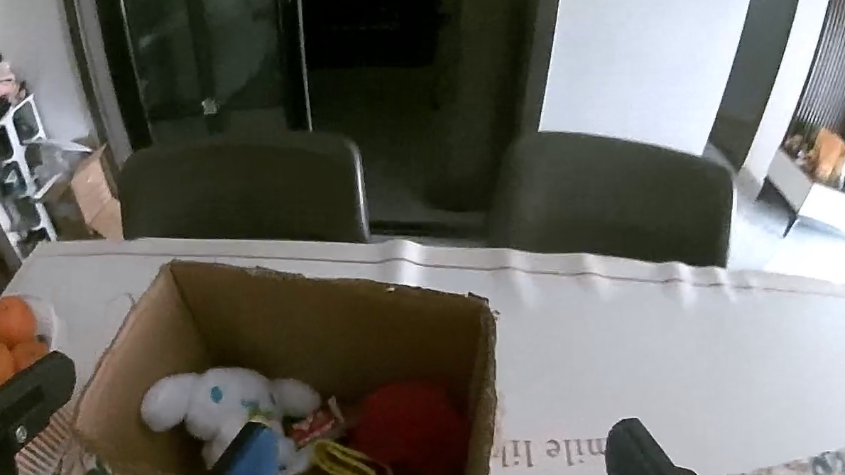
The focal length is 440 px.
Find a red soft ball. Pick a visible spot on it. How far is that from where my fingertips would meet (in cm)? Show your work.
Where the fingertips would meet: at (443, 423), depth ≈ 12.9 cm
Red soft ball: at (413, 425), depth ≈ 29.4 cm
Ahead = object depth − fingertip depth = 29.4 − 12.9 = 16.5 cm
Right of the fingertips ≈ -1.9 cm
Down from the fingertips ≈ 4.8 cm
Straight-line distance = √(ahead² + right² + down²) = √(16.5² + (-1.9)² + 4.8²) = 17.3 cm
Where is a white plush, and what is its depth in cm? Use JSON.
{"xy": [214, 392], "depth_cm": 28.1}
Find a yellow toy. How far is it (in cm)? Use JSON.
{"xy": [349, 464], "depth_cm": 28.4}
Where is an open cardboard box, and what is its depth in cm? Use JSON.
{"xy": [320, 325], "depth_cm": 29.6}
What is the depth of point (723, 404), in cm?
38.7
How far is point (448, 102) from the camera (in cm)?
142.9
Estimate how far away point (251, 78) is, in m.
1.217
